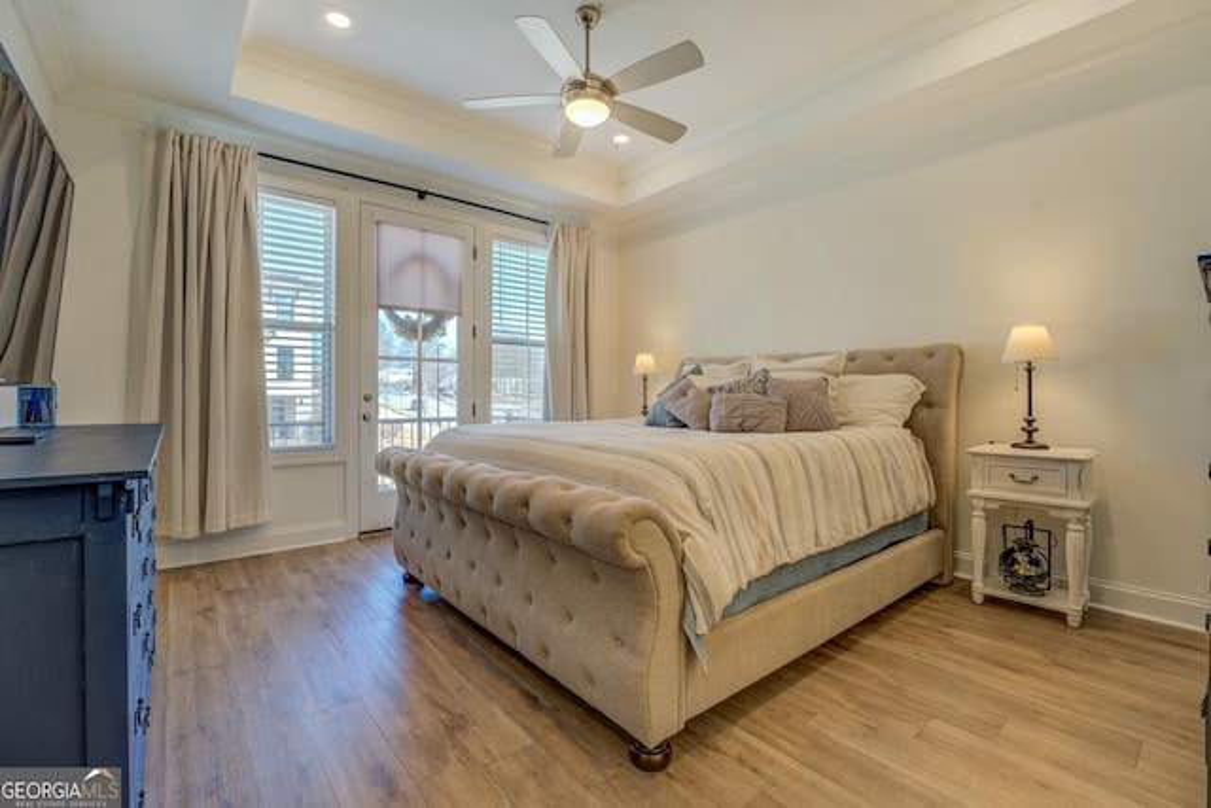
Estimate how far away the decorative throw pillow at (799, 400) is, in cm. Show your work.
Endpoints: (768, 393), (831, 393)
Real span ≈ 33.6 cm
Span in the image = 831 − 768 = 63 px
Focal length ≈ 550 px
Distance from the camera = focal length × real span ÷ span in the image = 550 × 33.6 ÷ 63 = 293.3 cm
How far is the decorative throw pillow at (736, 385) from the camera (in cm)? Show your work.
Endpoints: (709, 389), (768, 391)
Real span ≈ 32.5 cm
Span in the image = √((768 − 709)² + (391 − 389)²) = 59 px
Distance from the camera = focal length × real span ÷ span in the image = 550 × 32.5 ÷ 59 = 303.0 cm
